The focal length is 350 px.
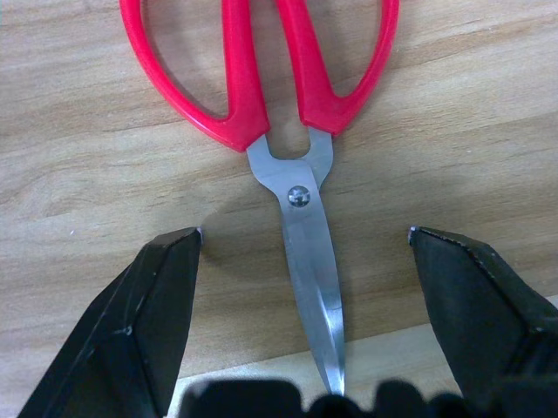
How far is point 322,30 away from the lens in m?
0.114

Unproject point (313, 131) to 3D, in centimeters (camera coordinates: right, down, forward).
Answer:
(1.1, -2.5, 10.8)

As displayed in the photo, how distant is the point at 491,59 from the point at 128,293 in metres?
0.128

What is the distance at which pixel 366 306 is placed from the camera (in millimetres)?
106

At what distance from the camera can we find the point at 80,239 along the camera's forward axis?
0.110m

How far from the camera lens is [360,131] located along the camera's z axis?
11.1cm

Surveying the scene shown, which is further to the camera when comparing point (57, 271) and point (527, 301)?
point (57, 271)

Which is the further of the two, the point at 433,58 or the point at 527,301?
the point at 433,58

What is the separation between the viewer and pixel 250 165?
4.23 inches

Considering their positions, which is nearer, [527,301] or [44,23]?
[527,301]

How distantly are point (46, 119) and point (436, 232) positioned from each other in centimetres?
12.8

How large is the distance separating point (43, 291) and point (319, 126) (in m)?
0.103

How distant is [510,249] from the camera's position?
0.354ft

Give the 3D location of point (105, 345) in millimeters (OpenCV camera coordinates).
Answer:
(-31, 24, 60)

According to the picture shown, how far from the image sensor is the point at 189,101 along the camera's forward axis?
0.357 feet

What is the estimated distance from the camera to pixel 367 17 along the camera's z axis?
0.114m

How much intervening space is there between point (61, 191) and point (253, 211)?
0.064 m

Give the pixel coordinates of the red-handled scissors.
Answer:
(298,197)
